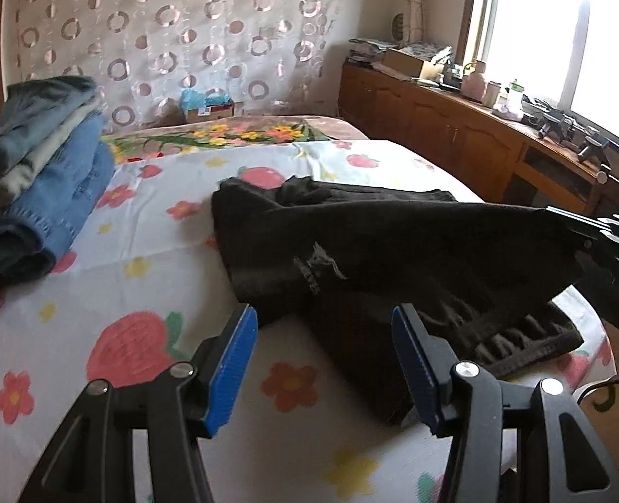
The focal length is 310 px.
- Less than 220 cm between the lens and the cluttered wooden cabinets near (x=453, y=127)?
- yes
- What distance is the sheer curtain near (x=170, y=13) from the camera at, in centimetres?
- The sheer curtain near (x=170, y=13) is at a depth of 127.0 cm.
- Can you see whether the spot at pixel (x=82, y=235) or the spot at pixel (x=312, y=105) is farther from the camera?
- For the spot at pixel (x=82, y=235) versus the spot at pixel (x=312, y=105), the deeper object is the spot at pixel (x=312, y=105).
- I want to know how far the spot at pixel (x=448, y=150) is from the camera. Measure in centimetres.
- Relative to the camera, the spot at pixel (x=448, y=150) sits at a depth of 139.0 cm.
- Guess how far the spot at pixel (x=394, y=410) is from the lens. Measure in centimetres.
- Along the camera's viewing axis, the spot at pixel (x=394, y=410) is 14.9 cm out.
